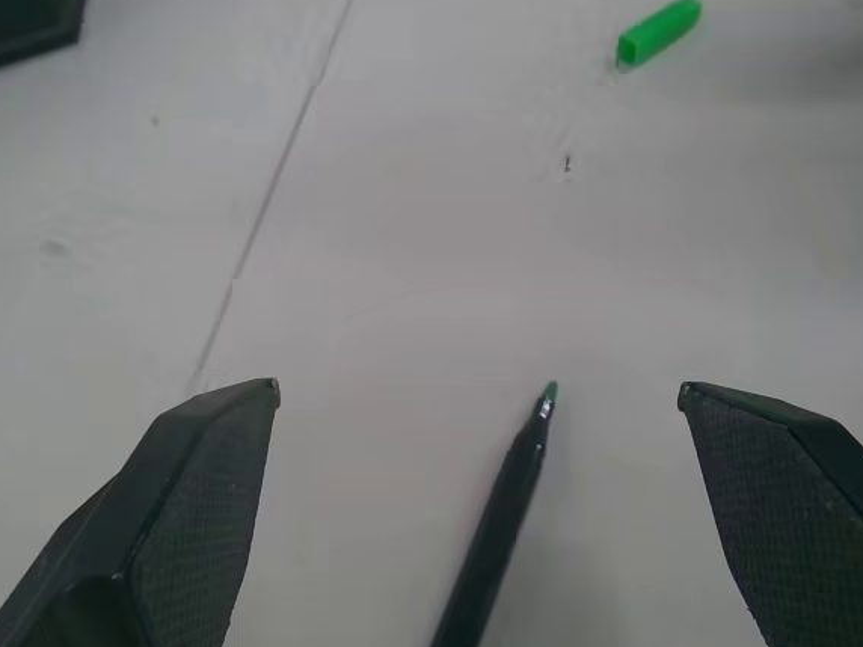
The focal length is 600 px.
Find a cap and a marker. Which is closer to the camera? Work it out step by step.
Cap: at (658, 30), depth: about 22.8 cm
Marker: at (483, 569), depth: about 14.7 cm
Depths: 14.7 < 22.8
Closer: marker
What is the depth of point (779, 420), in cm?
7.6
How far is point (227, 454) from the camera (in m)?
0.080
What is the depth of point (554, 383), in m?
0.168
